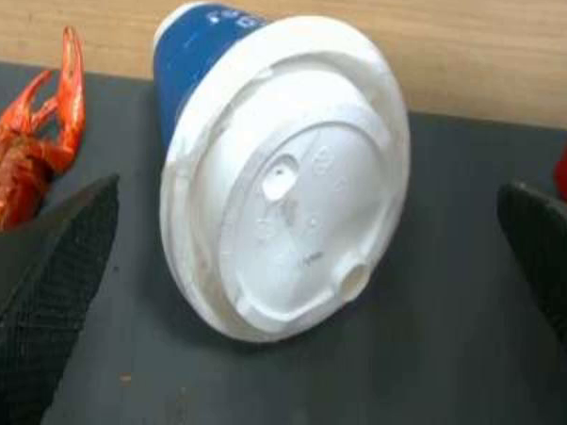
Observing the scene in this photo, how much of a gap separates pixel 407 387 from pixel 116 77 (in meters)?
0.204

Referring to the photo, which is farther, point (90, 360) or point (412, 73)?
point (412, 73)

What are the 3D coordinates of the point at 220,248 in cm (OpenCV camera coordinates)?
(-1.9, 0.8, 14.0)

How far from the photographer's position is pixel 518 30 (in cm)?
33.0

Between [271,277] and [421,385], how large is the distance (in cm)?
6.8

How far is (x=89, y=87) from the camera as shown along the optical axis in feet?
0.851

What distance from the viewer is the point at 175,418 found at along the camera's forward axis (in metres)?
0.162

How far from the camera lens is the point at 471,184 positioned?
0.772ft

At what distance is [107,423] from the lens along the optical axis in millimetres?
160

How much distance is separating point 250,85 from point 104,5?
0.790ft

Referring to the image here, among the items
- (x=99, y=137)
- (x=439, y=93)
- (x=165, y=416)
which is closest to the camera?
(x=165, y=416)

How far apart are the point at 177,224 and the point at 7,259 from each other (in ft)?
0.196

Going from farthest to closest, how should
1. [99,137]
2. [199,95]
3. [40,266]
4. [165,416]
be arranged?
1. [99,137]
2. [165,416]
3. [199,95]
4. [40,266]

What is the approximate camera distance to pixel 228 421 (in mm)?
163

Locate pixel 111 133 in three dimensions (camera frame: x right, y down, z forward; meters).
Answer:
(-0.092, -0.032, 0.240)

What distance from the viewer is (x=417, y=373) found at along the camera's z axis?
0.582ft

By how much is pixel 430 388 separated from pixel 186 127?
11.5 centimetres

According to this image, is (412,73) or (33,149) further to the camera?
(412,73)

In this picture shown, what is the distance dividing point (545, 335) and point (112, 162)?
0.672ft

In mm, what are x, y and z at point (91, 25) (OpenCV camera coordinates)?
(-132, -96, 303)

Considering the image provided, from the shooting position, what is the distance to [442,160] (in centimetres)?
24.3

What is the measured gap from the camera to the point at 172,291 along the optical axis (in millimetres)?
190

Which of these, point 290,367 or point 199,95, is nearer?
point 199,95
